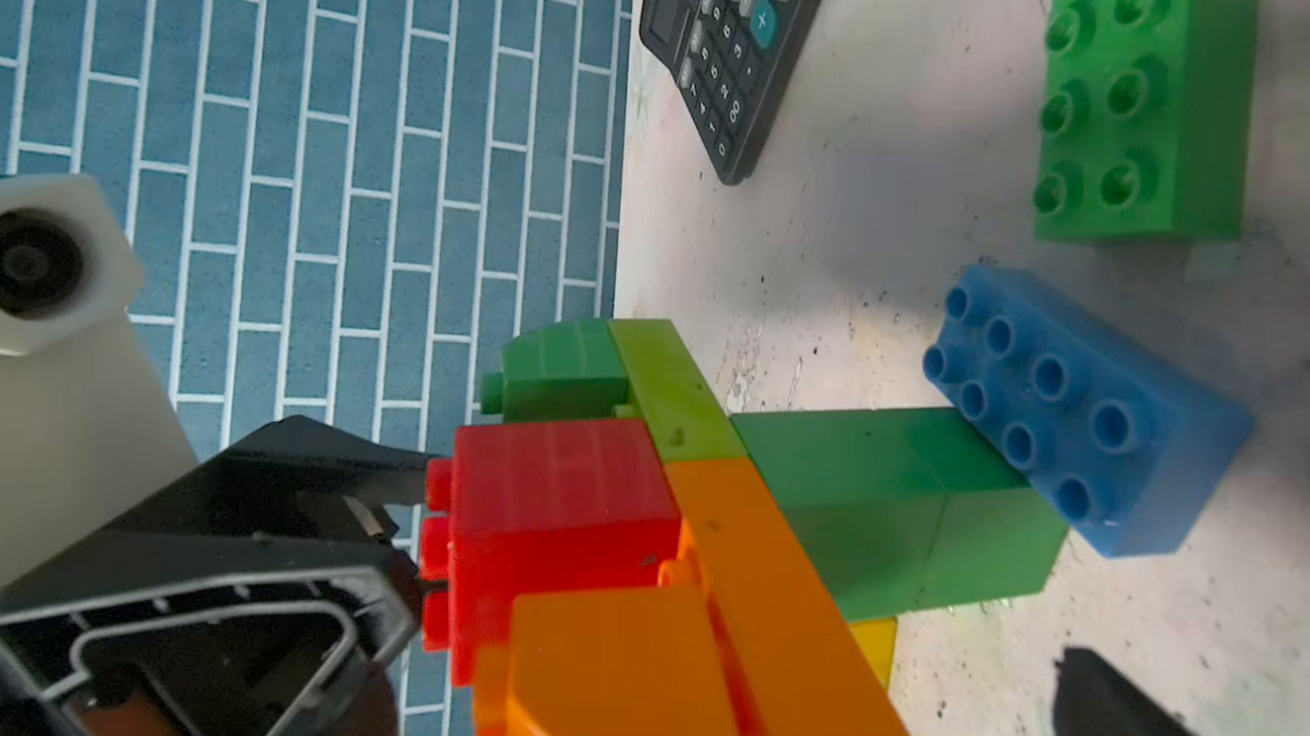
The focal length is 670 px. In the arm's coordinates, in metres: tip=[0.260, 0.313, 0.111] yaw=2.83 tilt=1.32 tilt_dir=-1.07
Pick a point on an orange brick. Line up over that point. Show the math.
Orange brick: pixel (673, 715)
Spot straight below the gripper: (722, 682)
Gap right in the picture: about 0.010 m, ignoring height (the point only appears left of the landing spot because of the viewpoint)
Gap up in the picture: about -0.001 m
Picture right, in the arm's axes = (cos(yaw), sin(yaw)) = (cos(2.83), sin(2.83)) = (-0.952, 0.307)
Picture up, in the arm's axes = (-sin(yaw), cos(yaw)) = (-0.307, -0.952)
Move = gap right * picture right + gap up * picture up = 0.010 * (-0.952, 0.307) + (-0.001) * (-0.307, -0.952) = (-0.009, 0.004) m
New position = tip + move = (0.260, 0.313) + (-0.009, 0.004) = (0.251, 0.317) m
Length of the move = sqrt((-0.009)^2 + 0.004^2) = 0.010 m
Lined up already (within 0.02 m)? 0.010 < 0.02, so yes
